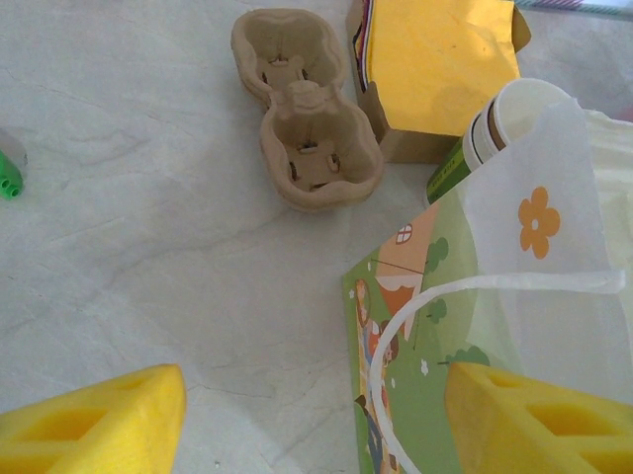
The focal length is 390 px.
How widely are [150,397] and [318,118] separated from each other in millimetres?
327

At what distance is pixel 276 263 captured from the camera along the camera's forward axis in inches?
14.25

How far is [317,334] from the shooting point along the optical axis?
0.348 m

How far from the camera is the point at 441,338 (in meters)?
0.206

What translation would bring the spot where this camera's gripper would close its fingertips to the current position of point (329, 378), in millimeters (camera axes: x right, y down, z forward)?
(16, 87, 244)

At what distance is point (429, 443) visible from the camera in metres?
0.215

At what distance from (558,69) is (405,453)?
567 mm

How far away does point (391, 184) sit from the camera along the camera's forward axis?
41.9cm

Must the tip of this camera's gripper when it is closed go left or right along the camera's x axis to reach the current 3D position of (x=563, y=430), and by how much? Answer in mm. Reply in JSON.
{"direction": "right", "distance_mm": 46}

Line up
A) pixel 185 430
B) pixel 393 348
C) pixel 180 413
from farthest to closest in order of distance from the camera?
pixel 185 430 → pixel 393 348 → pixel 180 413

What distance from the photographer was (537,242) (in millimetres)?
140

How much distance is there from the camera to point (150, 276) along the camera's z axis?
1.095 ft

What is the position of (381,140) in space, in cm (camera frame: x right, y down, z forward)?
(7.1, -9.8, 39.0)

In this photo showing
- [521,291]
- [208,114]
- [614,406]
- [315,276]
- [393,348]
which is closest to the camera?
[614,406]

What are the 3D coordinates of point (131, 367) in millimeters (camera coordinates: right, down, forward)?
(-143, 103, 307)

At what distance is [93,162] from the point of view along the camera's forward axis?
14.02 inches

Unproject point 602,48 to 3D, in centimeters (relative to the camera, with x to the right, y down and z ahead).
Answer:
(44.5, -28.9, 58.6)

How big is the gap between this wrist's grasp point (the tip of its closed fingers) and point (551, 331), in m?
0.094

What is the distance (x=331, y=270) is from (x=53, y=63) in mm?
342

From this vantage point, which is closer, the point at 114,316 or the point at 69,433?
the point at 69,433

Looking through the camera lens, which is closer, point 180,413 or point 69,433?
point 69,433

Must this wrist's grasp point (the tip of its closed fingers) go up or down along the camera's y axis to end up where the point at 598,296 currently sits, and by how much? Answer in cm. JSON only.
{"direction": "up", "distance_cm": 1.8}

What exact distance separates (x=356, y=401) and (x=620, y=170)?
252mm

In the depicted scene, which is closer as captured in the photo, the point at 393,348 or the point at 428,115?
the point at 393,348

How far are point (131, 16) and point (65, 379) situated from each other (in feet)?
1.226

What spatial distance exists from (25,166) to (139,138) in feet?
0.327

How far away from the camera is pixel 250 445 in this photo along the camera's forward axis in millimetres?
306
